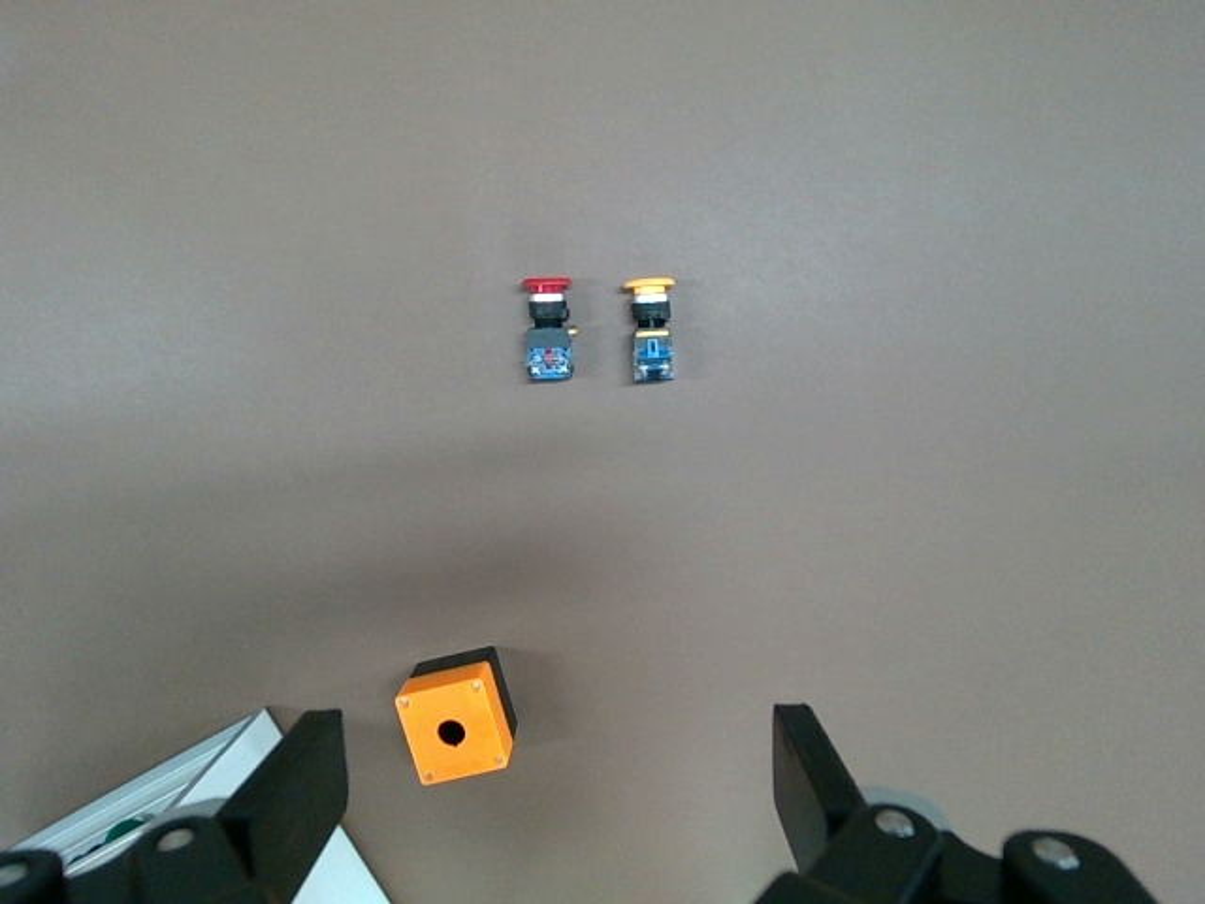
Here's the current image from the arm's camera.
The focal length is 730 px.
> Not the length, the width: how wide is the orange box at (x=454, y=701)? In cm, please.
8.3
